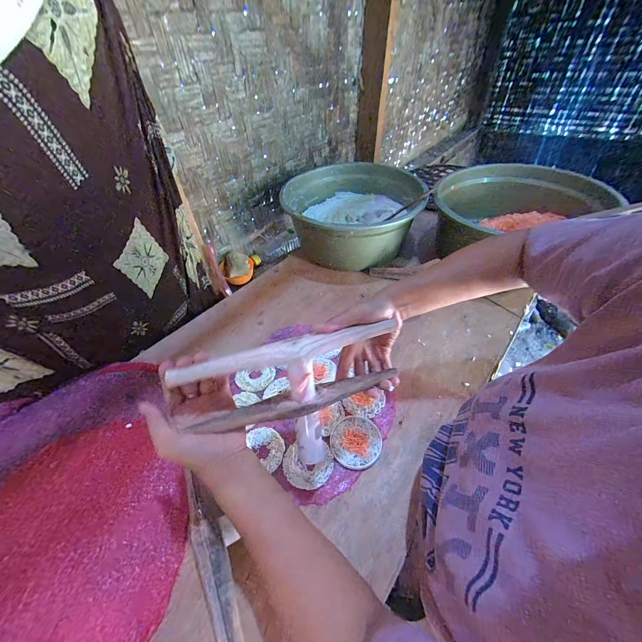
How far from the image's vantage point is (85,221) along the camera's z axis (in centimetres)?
49.8

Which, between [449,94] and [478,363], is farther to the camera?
[449,94]

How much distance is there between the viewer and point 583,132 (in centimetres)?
175.7

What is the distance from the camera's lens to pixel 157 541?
394mm

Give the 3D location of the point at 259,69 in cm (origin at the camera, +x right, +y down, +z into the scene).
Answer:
(-16.0, -65.5, 72.5)

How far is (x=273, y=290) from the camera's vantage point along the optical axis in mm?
782

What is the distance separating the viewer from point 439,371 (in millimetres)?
580

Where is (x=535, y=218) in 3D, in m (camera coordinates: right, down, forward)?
(0.600, -0.286, 0.777)

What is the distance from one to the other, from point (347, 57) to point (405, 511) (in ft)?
4.016

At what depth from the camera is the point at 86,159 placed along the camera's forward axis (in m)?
0.461

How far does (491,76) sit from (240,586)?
2.697 m

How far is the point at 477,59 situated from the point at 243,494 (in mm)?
2452

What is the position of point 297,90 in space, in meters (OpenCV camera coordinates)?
(-0.071, -0.690, 0.835)

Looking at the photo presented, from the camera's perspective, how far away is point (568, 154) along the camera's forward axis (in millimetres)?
1817

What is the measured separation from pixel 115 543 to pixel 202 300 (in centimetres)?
51.1

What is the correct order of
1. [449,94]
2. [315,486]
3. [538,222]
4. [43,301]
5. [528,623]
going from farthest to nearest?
[449,94], [538,222], [43,301], [315,486], [528,623]

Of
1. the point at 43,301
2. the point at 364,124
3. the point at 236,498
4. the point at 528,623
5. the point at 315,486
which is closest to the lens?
the point at 528,623

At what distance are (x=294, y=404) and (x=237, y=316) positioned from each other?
41.3 centimetres

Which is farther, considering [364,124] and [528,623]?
[364,124]

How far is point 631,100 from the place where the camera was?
5.247 ft

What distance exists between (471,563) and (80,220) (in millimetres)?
709

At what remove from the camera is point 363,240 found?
2.405 feet

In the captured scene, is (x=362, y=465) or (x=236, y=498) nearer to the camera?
(x=236, y=498)
